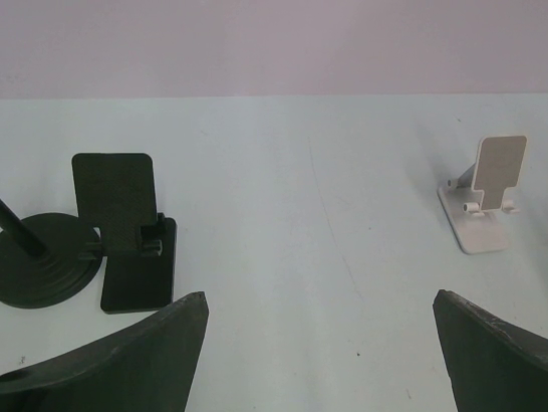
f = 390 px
1. On which side should I place a label so it sits over the black round-based stand at (43, 270), right or left?
Left
2. Is the left half of the image free of the white phone stand at (478, 235)?
Yes
